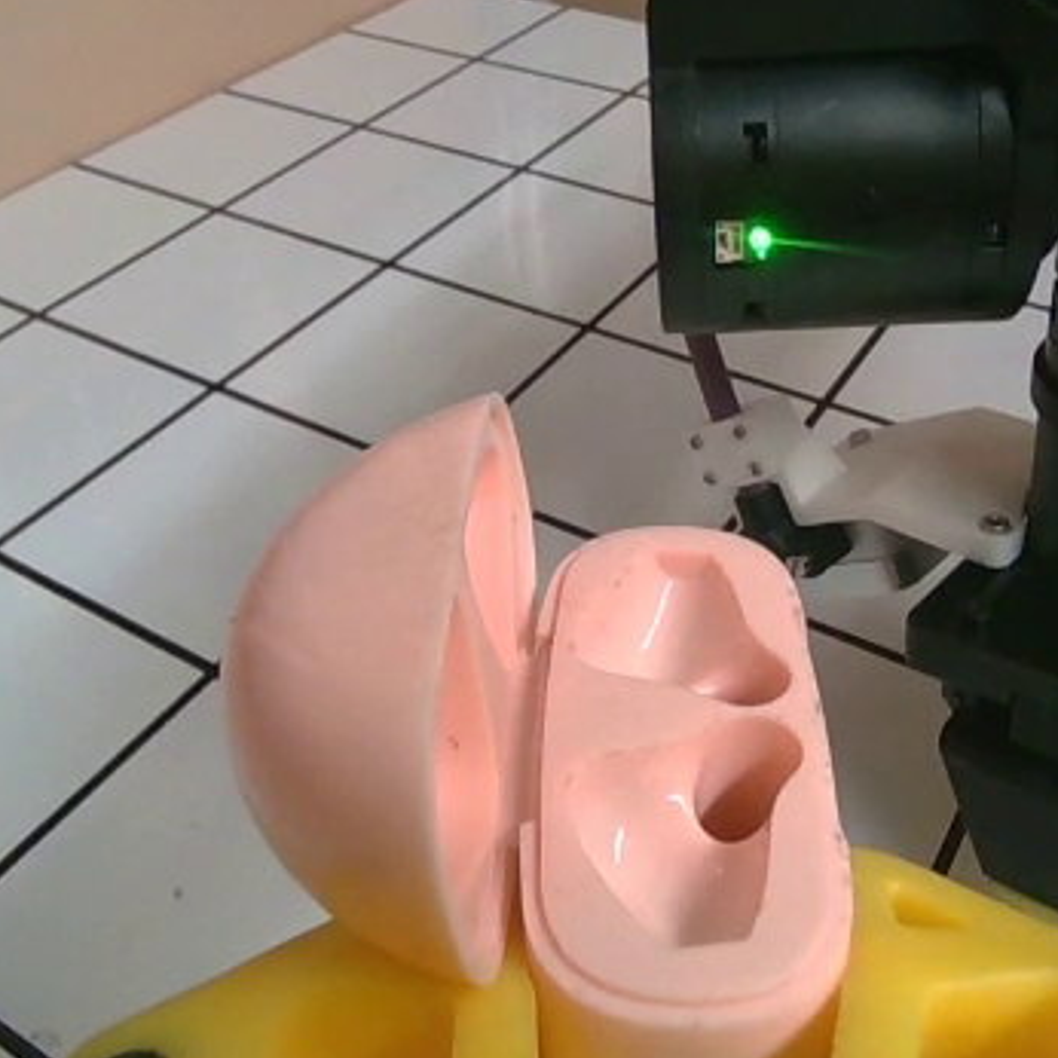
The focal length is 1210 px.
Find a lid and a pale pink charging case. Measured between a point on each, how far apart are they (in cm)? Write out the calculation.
Lid: pixel (380, 652), depth ≈ 6.6 cm
Pale pink charging case: pixel (631, 759), depth ≈ 7.7 cm
Difference across the image ≈ 1.6 cm
Depth difference = 7.7 − 6.6 = 1.1 cm
Distance = √(difference across the image² + depth difference²) = √(1.6² + 1.1²) = 1.9 cm
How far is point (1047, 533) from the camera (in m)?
0.228
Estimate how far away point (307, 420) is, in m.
0.430
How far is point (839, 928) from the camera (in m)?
0.069
